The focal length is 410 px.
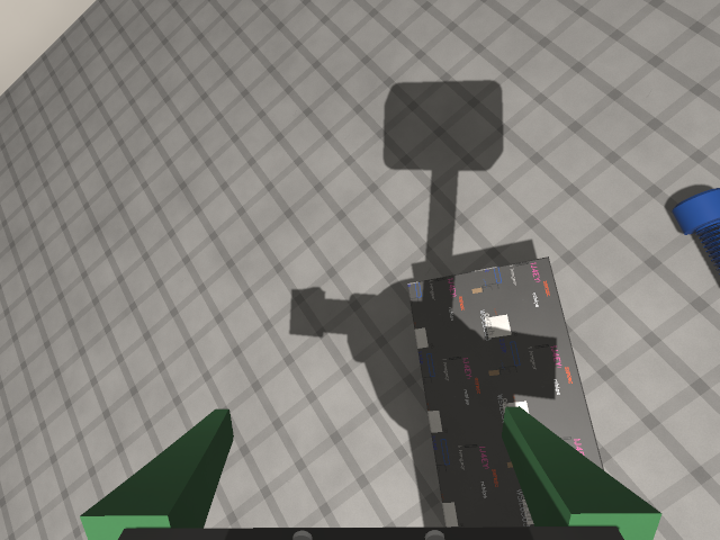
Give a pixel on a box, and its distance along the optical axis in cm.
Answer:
(488, 369), 24.6 cm

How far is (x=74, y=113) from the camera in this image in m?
0.521

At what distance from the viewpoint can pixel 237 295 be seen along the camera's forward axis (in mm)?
386

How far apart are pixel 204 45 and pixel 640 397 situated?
544 millimetres

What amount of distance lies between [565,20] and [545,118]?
9.1 centimetres

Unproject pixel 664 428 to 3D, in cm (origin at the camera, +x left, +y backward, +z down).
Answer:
(-19.6, -26.4, 10.2)

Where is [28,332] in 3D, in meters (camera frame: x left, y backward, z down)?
(0.373, -0.460, 0.070)

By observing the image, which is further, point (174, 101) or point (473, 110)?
point (174, 101)

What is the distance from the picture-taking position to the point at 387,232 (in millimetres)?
353

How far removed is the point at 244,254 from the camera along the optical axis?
1.291ft

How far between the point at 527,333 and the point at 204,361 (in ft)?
0.933

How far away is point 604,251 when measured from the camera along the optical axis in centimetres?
29.7

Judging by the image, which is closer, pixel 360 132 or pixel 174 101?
pixel 360 132

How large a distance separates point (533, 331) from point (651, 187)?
0.155m

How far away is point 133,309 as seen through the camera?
16.56 inches

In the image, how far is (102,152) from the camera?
0.488 m

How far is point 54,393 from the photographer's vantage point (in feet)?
1.406

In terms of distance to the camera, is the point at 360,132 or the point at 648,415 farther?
the point at 360,132
